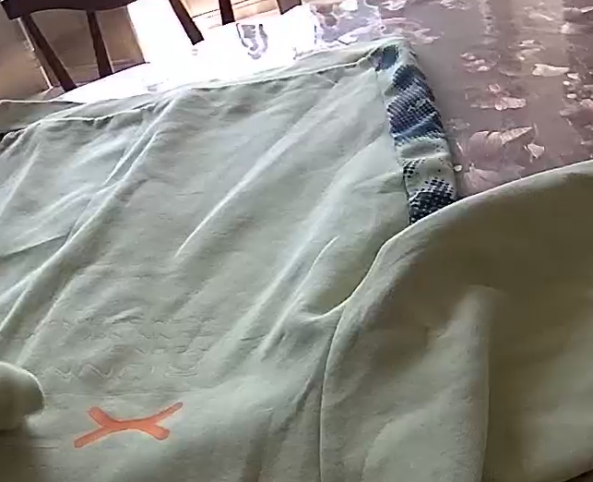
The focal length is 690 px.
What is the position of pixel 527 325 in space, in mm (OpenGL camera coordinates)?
(96, -31, -272)

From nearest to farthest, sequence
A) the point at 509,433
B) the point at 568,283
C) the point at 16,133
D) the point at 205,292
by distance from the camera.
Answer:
1. the point at 509,433
2. the point at 568,283
3. the point at 205,292
4. the point at 16,133

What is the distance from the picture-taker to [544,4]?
2.117ft

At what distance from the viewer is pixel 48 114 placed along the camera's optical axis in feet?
2.230

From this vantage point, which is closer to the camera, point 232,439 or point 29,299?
point 232,439

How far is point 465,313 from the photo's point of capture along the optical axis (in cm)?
26.3

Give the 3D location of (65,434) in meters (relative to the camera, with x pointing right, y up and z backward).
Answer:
(-0.100, -0.083, -0.280)

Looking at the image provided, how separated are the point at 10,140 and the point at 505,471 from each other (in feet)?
1.946

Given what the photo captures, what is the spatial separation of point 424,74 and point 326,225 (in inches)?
9.42

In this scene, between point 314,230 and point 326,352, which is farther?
point 314,230

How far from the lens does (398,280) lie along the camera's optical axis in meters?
0.272

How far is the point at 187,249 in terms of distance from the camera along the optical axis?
394 millimetres

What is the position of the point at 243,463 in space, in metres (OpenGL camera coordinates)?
(-0.018, -0.081, -0.241)

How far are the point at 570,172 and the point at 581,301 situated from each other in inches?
2.69

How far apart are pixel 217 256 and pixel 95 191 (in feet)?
0.543

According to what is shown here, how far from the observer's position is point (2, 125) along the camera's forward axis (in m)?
0.682

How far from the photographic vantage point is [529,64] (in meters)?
0.525

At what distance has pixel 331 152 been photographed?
17.77 inches

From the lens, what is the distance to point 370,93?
20.12 inches

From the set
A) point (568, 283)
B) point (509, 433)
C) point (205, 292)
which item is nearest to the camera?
point (509, 433)

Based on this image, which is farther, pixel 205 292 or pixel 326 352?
pixel 205 292

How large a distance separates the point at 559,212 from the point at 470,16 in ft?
1.350
